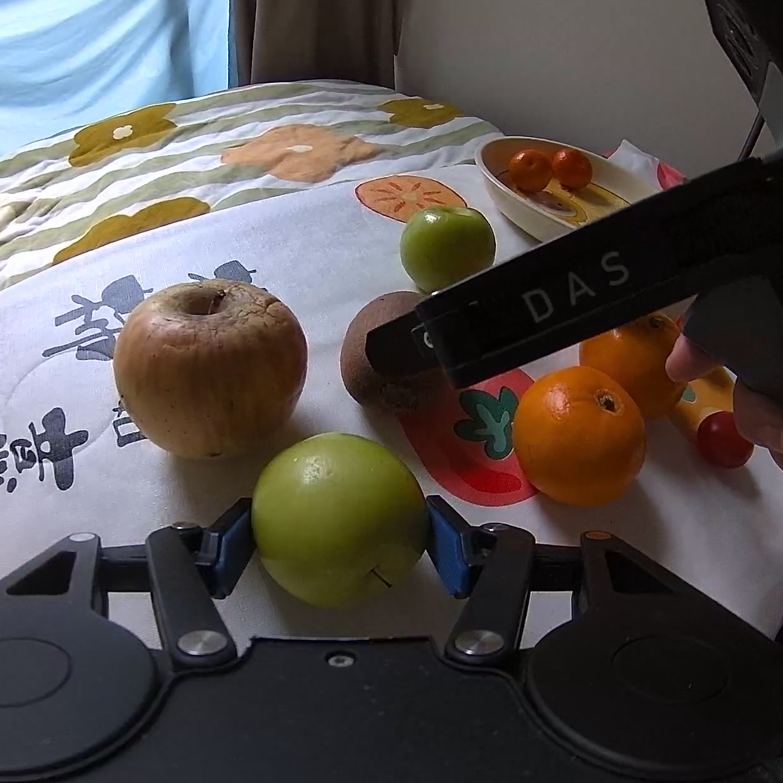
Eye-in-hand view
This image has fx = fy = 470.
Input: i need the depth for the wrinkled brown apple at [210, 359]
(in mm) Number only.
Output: 144
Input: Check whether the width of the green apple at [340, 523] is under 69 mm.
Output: yes
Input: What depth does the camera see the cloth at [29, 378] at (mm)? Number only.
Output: 213
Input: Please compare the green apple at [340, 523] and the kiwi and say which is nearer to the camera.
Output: green apple
